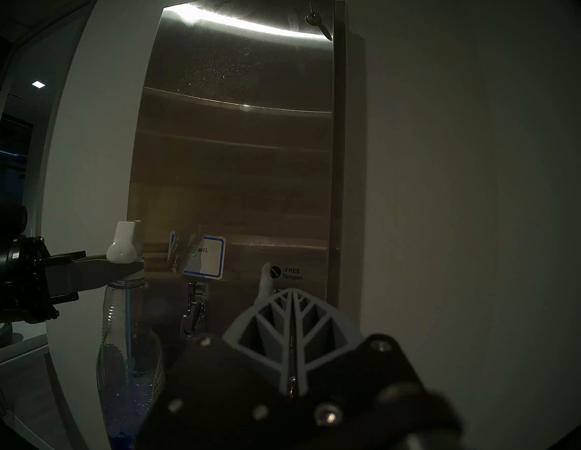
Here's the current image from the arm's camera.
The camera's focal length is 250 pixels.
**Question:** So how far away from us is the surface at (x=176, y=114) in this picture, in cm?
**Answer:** about 35.1 cm

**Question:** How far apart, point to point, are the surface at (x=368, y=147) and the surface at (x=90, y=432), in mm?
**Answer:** about 846 mm

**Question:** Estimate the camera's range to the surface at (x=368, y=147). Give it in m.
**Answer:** about 0.374 m

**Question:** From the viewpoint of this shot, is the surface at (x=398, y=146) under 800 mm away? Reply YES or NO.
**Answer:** YES

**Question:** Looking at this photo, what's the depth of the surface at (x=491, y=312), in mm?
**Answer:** about 339 mm

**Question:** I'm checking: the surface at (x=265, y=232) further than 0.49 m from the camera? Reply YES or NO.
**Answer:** NO

